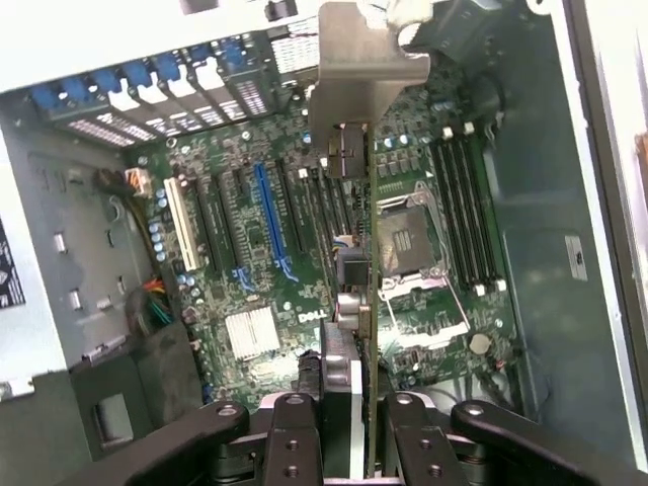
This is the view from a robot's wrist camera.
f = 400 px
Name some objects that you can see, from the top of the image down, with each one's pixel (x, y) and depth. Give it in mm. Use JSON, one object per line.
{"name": "green computer motherboard", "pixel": [265, 214], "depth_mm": 367}
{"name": "silver heatsink", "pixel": [253, 333], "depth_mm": 372}

